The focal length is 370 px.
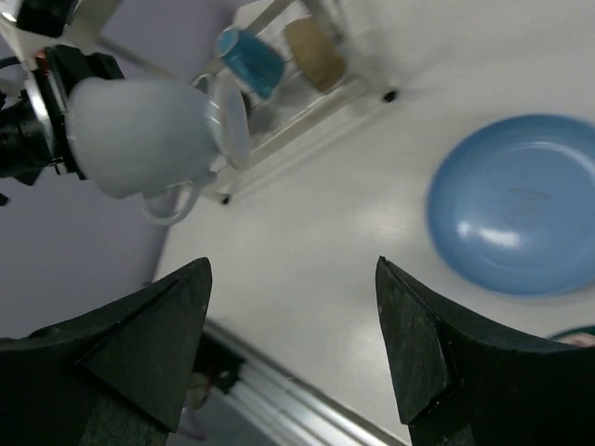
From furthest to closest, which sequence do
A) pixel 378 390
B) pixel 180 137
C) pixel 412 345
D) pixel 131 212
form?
1. pixel 131 212
2. pixel 378 390
3. pixel 180 137
4. pixel 412 345

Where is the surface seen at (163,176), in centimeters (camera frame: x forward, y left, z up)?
(24.6, 9.6, 3.1)

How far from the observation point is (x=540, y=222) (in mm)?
383

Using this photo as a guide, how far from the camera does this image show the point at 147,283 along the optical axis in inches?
34.93

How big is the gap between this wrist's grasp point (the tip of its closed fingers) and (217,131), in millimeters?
136

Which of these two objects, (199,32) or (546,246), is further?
(199,32)

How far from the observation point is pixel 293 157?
0.654m

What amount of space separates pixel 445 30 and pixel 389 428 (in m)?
0.539

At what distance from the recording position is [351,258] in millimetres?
529

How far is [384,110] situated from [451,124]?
111 mm

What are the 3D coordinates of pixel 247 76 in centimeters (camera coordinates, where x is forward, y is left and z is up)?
(60.1, 9.4, 23.9)

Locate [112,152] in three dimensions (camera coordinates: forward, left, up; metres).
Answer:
(0.226, 0.120, 0.043)

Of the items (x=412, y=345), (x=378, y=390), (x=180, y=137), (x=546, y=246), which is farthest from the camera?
(x=378, y=390)

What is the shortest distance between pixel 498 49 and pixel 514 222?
228 mm

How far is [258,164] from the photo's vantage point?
0.710 meters

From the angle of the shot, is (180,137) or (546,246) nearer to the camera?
(180,137)

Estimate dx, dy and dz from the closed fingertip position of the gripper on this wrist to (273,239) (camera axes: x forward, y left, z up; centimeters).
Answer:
(49.0, 4.9, -1.3)

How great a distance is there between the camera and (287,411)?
53.7 centimetres

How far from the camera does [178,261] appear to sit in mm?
814

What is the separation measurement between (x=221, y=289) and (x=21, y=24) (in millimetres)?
509

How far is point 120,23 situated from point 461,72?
0.696 metres

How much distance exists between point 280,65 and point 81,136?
0.480 metres

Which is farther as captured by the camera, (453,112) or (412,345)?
(453,112)

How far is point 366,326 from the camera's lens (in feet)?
1.606

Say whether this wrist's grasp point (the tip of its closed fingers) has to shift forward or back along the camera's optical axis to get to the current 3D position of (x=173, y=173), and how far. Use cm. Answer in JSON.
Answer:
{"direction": "forward", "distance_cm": 10.1}

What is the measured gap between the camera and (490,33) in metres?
0.472

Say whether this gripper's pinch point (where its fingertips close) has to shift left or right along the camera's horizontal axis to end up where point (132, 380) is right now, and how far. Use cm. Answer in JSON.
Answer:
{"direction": "left", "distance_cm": 3.4}
